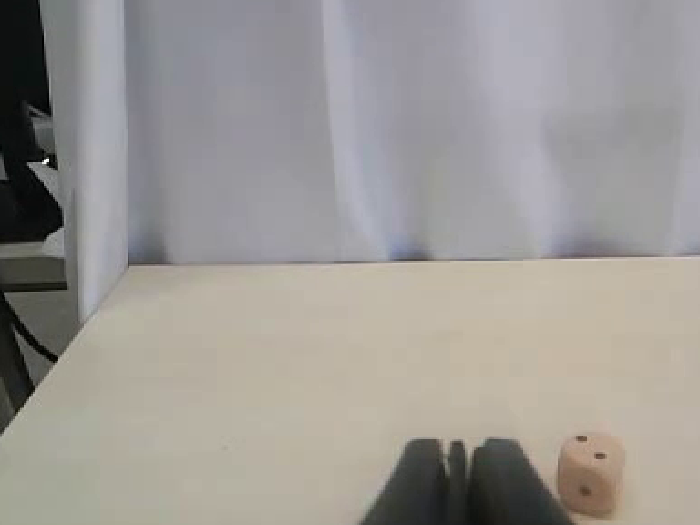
| the die depth value | 42.3 cm |
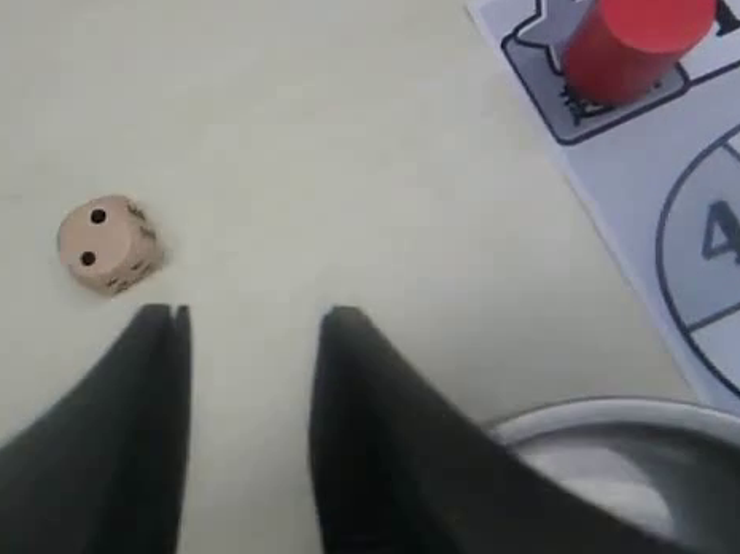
| the die depth value | 28.3 cm |
